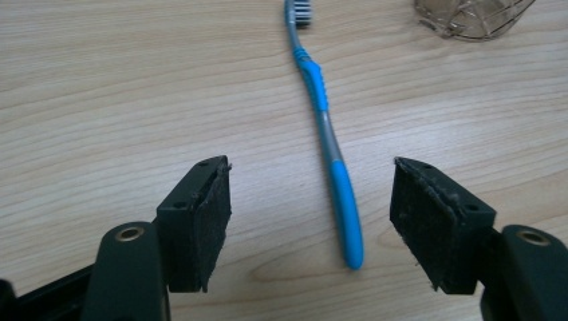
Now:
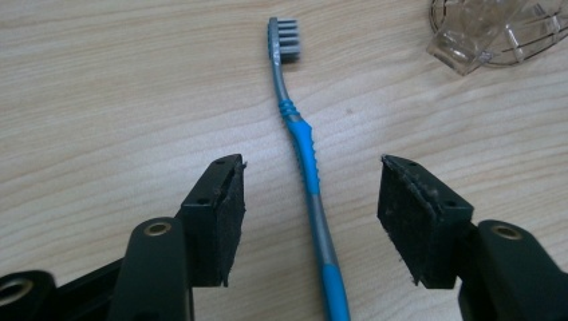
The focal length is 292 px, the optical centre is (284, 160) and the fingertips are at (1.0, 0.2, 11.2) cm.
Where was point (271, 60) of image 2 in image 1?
[287, 23]
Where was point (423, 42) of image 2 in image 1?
[410, 21]
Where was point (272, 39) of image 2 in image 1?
[289, 8]
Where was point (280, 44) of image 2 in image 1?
[295, 11]
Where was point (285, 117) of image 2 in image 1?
[299, 60]
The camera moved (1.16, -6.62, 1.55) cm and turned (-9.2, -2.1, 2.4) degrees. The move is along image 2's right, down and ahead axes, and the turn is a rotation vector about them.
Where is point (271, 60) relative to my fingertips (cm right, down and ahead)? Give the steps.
In image 1: (287, 23)
Lens distortion: small
Corrected for the turn = (287, 23) rotated by (9.2, 2.1, -2.4) degrees = (291, -40)
Disparity in y = -40 - 60 = -100 px
Pixels from centre = -40 - 160 = -200 px
Depth = (focal length * move down - pixels from centre * move ahead) / disparity = (292 * (-6.62) - (-200) * 1.55) / (-100) = (-1933.04 - (-310)) / (-100) = -1623.04 / (-100) = 16.2 cm
Right of the camera = (x - centre x) * depth / focal length = (271 - 284) * 16.2 / 292 = -0.7 cm
Down from the camera = (y - centre y) * depth / focal length = (60 - 160) * 16.2 / 292 = -5.5 cm
From the fingertips = (right, down, depth) - fingertips = (-0.7, -5.5, 16.2) - (1.0, 0.2, 11.2) = (-1.7, -5.7, 5.0) cm
Would closing now pinch that exact spot? no
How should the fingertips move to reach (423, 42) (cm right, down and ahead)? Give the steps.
In image 1: (410, 21)
Lens distortion: small
Corrected for the turn = (410, 21) rotated by (9.2, 2.1, -2.4) degrees = (429, -51)
Disparity in y = -51 - 42 = -93 px
Pixels from centre = -51 - 160 = -211 px
Depth = (focal length * move down - pixels from centre * move ahead) / disparity = (292 * (-6.62) - (-211) * 1.55) / (-93) = (-1933.04 - (-327.05)) / (-93) = -1605.99 / (-93) = 17.3 cm
Right of the camera ≈ 8.3 cm
Down from the camera ≈ -7.1 cm
From the fingertips = (right, down, depth) - fingertips = (8.3, -7.1, 17.3) - (1.0, 0.2, 11.2) = (7.3, -7.3, 6.1) cm
Would closing now pinch that exact spot? no
